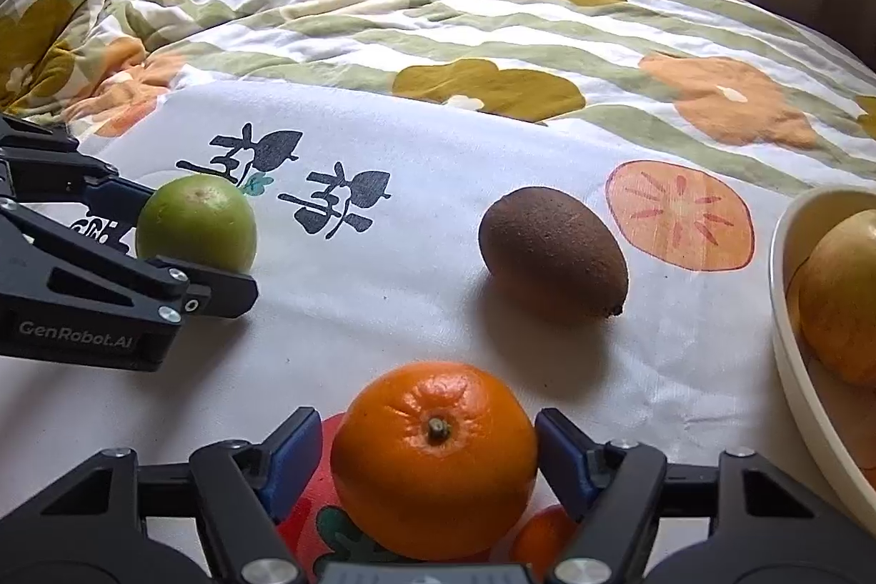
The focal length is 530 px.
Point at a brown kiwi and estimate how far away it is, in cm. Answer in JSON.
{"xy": [550, 254], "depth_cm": 18.8}
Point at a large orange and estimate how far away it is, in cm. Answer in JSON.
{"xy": [435, 447], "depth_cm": 11.3}
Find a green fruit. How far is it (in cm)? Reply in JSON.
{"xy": [196, 219], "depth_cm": 18.7}
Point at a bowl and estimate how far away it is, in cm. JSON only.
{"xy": [855, 438], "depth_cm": 15.3}
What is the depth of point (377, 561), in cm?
14.6
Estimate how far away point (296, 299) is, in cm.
21.5
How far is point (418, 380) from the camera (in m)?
0.124
